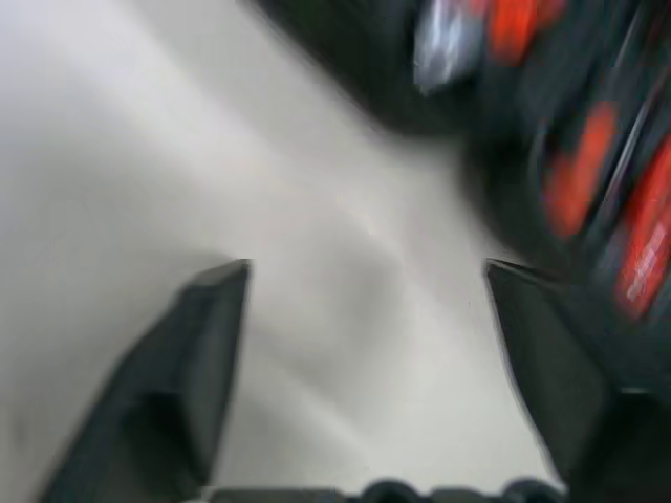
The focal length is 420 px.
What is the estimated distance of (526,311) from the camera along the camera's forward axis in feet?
0.275

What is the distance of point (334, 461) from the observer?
103 mm

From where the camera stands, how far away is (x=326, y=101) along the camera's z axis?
128 millimetres

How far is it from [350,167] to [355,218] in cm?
1.6

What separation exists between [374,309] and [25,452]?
0.273ft

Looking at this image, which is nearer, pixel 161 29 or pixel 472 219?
pixel 161 29

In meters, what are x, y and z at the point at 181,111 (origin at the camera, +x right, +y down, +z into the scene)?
(-0.041, -0.037, 0.110)

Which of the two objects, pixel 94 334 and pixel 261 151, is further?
pixel 261 151

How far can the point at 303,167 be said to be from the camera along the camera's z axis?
12.0 centimetres

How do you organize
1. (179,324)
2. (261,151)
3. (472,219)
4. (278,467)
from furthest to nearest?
(472,219), (261,151), (278,467), (179,324)

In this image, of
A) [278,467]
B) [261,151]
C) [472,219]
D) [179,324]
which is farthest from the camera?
[472,219]

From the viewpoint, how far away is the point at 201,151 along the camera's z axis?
0.356 ft

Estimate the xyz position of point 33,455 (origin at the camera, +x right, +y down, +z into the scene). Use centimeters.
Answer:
(-5.9, 4.0, 8.0)

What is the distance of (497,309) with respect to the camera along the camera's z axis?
0.100m

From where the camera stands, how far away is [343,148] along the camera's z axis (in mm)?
127

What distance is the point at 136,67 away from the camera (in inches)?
4.24

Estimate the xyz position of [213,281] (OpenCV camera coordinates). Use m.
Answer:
(-0.024, 0.006, 0.083)

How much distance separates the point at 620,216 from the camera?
14.5cm

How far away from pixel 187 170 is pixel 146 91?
24mm

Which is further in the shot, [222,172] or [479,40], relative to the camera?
[479,40]

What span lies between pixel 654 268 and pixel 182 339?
0.157m

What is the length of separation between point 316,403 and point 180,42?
10.4 cm

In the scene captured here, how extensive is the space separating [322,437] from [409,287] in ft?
0.156
